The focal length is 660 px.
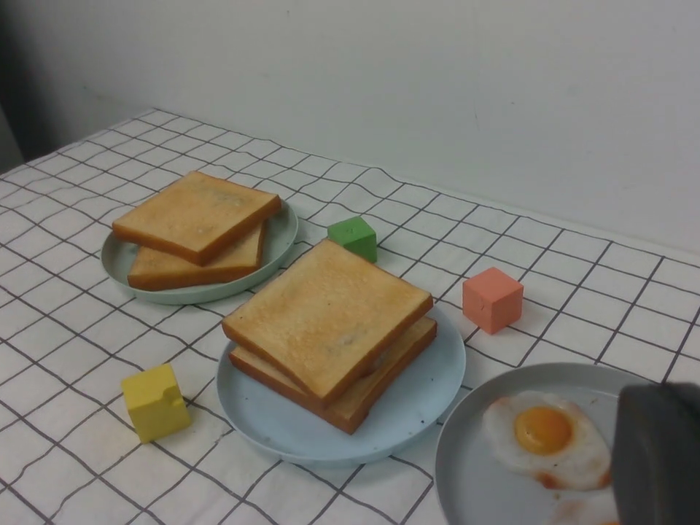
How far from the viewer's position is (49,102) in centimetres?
119.4

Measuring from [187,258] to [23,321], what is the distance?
150 mm

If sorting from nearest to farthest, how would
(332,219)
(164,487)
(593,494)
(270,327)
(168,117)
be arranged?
(593,494), (164,487), (270,327), (332,219), (168,117)

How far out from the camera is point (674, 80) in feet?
1.739

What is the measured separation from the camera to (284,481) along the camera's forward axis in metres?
0.438

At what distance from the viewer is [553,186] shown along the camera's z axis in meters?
0.652

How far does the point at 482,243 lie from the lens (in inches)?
25.39

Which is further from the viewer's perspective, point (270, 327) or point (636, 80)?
point (636, 80)

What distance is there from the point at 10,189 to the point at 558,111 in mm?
641

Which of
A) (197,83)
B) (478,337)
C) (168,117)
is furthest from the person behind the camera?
(168,117)

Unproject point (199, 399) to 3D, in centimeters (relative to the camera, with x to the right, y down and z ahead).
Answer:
(-11.3, 10.4, 50.7)

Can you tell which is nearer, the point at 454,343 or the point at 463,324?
the point at 454,343

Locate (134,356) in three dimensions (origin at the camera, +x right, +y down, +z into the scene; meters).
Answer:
(-0.176, 0.077, 0.557)

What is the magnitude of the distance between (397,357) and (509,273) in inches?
6.44

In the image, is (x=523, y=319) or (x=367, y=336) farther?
(x=523, y=319)

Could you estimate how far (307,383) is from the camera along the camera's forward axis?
1.488 ft

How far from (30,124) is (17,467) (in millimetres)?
977

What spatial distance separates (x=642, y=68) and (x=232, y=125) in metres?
0.551

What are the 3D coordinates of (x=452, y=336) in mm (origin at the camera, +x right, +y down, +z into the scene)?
(81, 59, 517)

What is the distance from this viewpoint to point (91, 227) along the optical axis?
73.8cm

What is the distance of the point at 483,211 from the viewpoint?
69.5 centimetres

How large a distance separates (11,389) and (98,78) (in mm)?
657

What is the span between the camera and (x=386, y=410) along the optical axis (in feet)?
1.567
